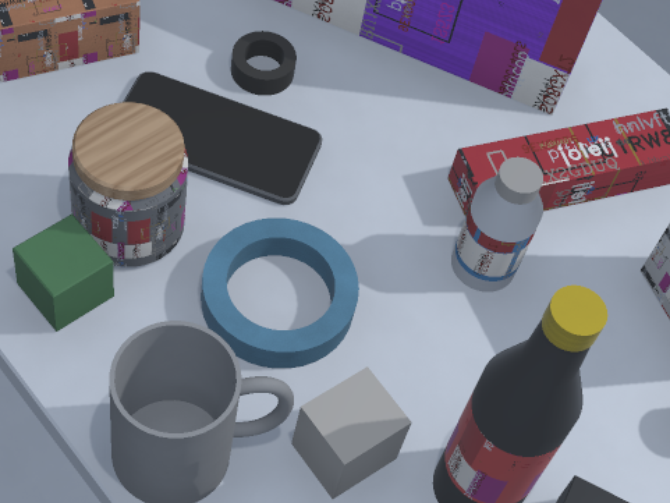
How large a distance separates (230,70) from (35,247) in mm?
250

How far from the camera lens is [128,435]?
74.4 cm

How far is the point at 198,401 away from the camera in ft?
2.769

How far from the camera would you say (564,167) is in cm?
95.9

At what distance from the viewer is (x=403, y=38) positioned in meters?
1.038

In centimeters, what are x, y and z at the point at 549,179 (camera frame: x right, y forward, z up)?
(15.9, 95.1, 5.4)

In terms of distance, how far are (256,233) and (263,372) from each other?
0.102m

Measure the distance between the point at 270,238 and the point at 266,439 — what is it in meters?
0.147

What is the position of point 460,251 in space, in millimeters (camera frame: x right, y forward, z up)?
(90, 921, 0)

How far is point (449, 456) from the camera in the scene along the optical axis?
0.803m

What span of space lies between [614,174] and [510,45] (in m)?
0.129

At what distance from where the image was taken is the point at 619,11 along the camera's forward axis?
2.400 metres

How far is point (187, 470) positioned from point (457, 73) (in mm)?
434

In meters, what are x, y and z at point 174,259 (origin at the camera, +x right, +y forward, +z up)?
(-0.115, 0.915, -0.006)

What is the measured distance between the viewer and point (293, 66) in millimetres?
1004

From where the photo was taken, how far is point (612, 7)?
94.65 inches

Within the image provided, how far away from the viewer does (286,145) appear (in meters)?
0.974

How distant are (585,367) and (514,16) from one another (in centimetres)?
27.0
